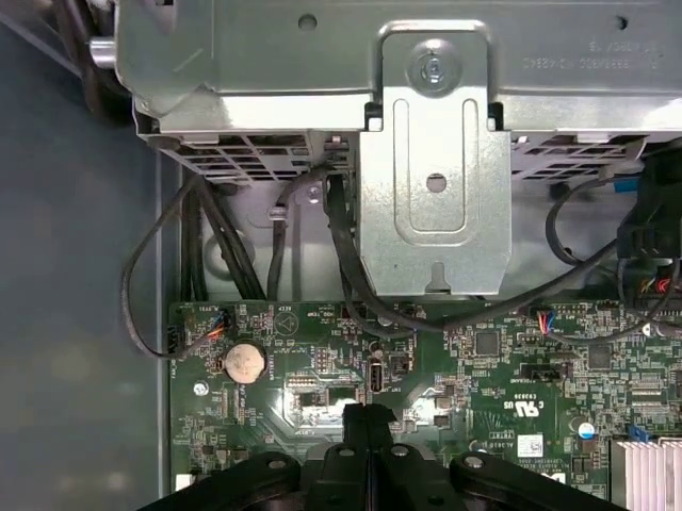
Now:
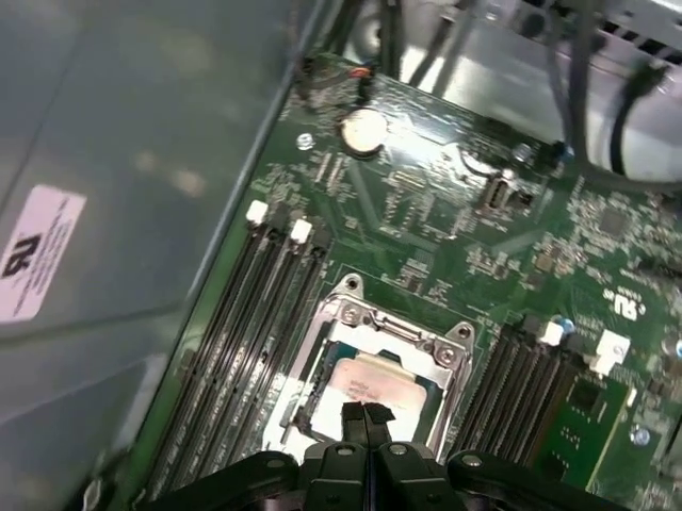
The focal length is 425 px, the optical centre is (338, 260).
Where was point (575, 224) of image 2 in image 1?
[456, 358]
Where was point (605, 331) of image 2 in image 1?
[518, 436]
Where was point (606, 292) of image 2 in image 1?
[506, 403]
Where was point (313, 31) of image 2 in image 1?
[166, 290]
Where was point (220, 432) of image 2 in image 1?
out of view
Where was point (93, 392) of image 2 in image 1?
out of view
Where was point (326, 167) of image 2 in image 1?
[228, 402]
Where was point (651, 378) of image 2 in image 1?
[572, 458]
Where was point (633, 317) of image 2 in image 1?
[536, 414]
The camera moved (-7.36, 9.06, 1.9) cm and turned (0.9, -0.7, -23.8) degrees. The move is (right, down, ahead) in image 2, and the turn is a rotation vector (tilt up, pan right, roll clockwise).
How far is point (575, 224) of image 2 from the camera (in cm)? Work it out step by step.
Same point in image 1: (456, 358)
Lens distortion: small
Without the rotation = (456, 358) rotated by (-0.9, 0.7, 23.8) degrees = (411, 406)
Shift in y = 406 - 224 = 182 px
Pixels from centre = 406 - 260 = 146 px
Depth = (focal length × move down - pixels from centre × move ahead) / shift = (425 × 9.06 - 146 × 1.9) / 182 = (3850.5 - 277.4) / 182 = 3573.1 / 182 = 19.6 cm
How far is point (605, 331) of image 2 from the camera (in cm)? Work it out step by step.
Same point in image 1: (518, 436)
Lens distortion: small
Without the rotation = (518, 436) rotated by (-0.9, 0.7, 23.8) degrees = (436, 504)
Shift in y = 504 - 331 = 173 px
Pixels from centre = 504 - 260 = 244 px
Depth = (focal length × move down - pixels from centre × move ahead) / shift = (425 × 9.06 - 244 × 1.9) / 173 = (3850.5 - 463.6) / 173 = 3386.9 / 173 = 19.6 cm
